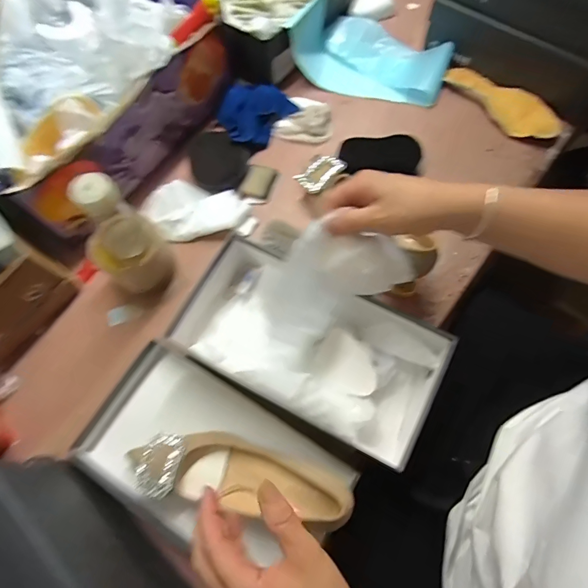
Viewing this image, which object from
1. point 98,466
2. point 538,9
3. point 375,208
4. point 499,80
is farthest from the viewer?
point 499,80

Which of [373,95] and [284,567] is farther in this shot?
[373,95]

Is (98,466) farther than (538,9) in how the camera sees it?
No

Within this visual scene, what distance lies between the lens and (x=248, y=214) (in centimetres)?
61.0

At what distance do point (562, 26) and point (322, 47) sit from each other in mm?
356

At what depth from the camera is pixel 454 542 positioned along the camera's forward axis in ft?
1.193

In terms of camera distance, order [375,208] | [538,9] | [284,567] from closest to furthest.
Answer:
[284,567], [375,208], [538,9]

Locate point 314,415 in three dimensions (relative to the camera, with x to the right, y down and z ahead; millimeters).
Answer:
(22, 129, 409)

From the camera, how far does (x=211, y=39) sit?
0.551 m

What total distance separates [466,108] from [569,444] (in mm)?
549

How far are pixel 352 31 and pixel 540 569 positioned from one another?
773 mm

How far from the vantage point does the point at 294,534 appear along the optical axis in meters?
0.277

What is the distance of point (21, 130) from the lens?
533mm

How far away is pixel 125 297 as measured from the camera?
1.811ft

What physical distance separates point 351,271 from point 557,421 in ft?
0.742

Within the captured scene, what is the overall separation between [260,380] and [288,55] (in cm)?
51.9

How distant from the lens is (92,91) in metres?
0.537

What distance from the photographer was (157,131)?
0.566 meters

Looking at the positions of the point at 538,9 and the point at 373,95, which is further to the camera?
the point at 373,95

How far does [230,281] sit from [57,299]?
23.7cm

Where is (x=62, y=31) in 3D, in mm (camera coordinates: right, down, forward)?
(-330, -374, 550)

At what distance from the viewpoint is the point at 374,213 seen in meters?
0.359

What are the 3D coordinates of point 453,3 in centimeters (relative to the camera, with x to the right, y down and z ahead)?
(24.8, -45.1, 60.2)
